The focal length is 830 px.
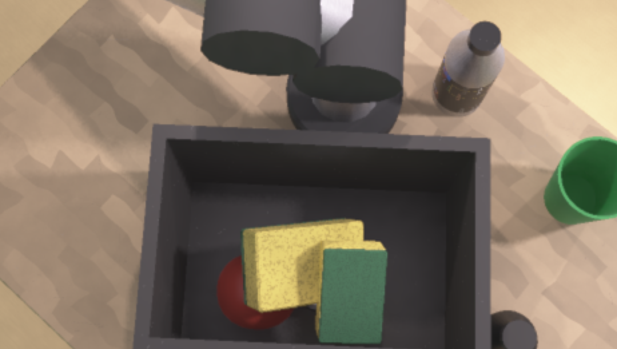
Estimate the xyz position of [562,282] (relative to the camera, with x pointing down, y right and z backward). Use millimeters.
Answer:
(114, 269, -870)

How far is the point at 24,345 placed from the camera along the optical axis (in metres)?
1.51

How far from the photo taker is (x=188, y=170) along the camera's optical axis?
847 mm

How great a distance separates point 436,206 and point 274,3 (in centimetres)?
34.8

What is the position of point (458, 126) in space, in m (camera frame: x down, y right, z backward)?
(-0.053, 0.166, -0.912)

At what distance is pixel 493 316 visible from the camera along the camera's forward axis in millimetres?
765

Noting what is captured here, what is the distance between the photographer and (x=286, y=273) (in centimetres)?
73.7

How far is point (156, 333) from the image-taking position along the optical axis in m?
0.73

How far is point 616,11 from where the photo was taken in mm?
1662

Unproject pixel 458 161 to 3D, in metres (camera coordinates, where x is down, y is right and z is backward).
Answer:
(-0.012, 0.139, -0.763)

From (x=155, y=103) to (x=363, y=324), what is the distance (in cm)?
35.9

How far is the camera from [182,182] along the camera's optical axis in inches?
32.58

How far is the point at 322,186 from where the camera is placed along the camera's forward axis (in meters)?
0.89

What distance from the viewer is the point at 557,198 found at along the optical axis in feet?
2.70

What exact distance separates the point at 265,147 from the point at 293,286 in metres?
0.13
